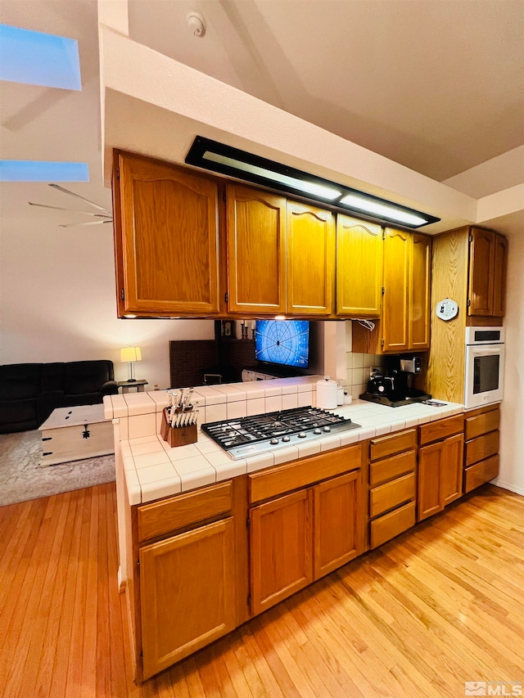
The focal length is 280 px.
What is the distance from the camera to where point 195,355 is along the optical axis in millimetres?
5898

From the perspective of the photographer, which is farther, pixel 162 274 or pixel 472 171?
pixel 472 171

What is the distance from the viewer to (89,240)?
4754 mm

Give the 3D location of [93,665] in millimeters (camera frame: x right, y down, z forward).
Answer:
(-747, 1407, 1252)

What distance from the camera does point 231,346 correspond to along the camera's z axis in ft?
18.8

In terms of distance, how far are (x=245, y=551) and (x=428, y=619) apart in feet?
3.43

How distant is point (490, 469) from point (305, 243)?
2.64m

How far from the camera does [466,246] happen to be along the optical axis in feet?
7.32

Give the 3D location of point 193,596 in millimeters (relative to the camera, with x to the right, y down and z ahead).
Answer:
(-287, 1037, 1183)

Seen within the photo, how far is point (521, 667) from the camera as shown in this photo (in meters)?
1.23

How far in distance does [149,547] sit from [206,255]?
1.30 meters

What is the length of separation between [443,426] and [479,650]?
1.21 m

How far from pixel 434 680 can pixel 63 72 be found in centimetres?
378

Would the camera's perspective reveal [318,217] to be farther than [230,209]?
Yes

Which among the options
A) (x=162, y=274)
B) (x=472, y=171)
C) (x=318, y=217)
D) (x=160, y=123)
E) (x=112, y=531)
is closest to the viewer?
(x=160, y=123)

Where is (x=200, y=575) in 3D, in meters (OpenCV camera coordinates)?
(-0.26, 0.96, 1.19)

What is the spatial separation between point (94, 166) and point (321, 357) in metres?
3.09

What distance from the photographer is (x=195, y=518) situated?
1.17m

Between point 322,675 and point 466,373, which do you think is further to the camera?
point 466,373

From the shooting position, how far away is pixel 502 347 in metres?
2.54

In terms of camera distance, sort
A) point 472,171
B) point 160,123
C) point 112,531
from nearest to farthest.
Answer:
point 160,123 < point 112,531 < point 472,171

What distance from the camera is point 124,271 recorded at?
4.19 ft

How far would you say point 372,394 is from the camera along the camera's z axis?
2377mm
